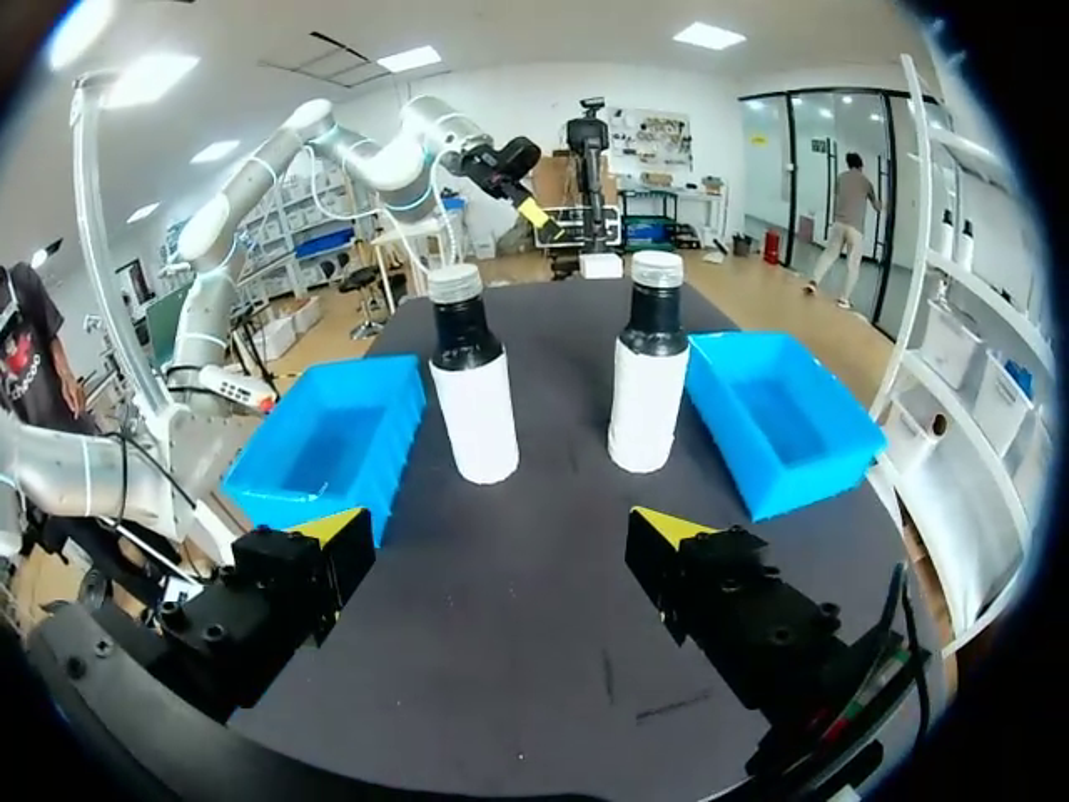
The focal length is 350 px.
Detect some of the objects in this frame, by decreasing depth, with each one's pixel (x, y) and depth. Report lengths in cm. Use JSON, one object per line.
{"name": "white storage bin", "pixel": [483, 248], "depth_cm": 405.8}
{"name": "cardboard box", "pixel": [653, 179], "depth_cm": 373.6}
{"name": "blue plastic bin", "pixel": [336, 239], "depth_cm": 366.2}
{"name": "cardboard box", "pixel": [555, 182], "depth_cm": 348.5}
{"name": "red fire extinguisher", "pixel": [772, 238], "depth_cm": 323.2}
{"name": "white storage bin", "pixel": [308, 314], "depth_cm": 290.7}
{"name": "black stool", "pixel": [361, 279], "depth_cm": 248.4}
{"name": "white storage bin", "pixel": [276, 338], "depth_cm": 246.3}
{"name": "blue plastic bin", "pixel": [341, 438], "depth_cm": 40.0}
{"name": "blue plastic bin", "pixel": [790, 436], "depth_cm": 31.7}
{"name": "black and white bottle", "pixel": [468, 366], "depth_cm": 26.2}
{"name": "black and white bottle", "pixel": [652, 355], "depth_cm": 25.4}

